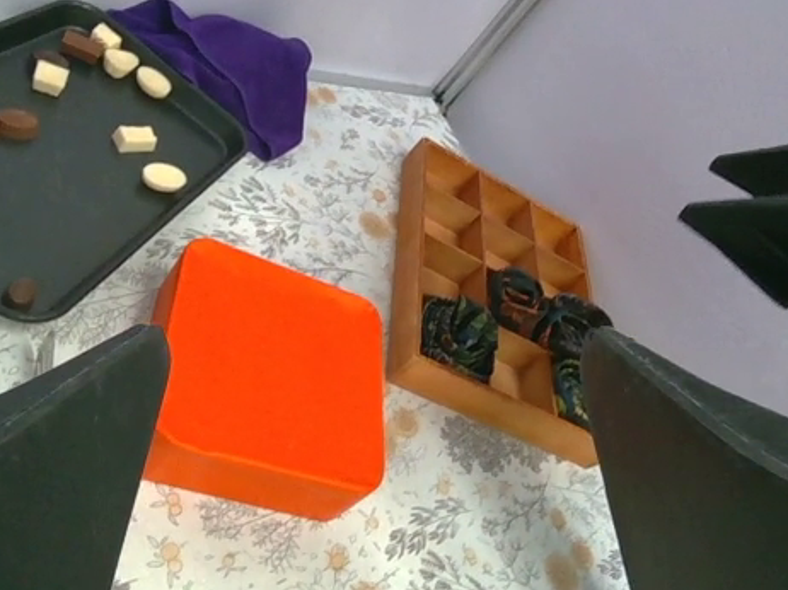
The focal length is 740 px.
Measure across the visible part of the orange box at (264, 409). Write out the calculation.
True size: about 18.9 cm
Edge pixels: (243, 500), (297, 273)
Size in pixels = sqrt((297 - 243)^2 + (500 - 273)^2) = 233 px
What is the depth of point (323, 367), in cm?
58.8
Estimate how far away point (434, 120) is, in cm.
106.7
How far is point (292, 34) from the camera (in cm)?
92.7
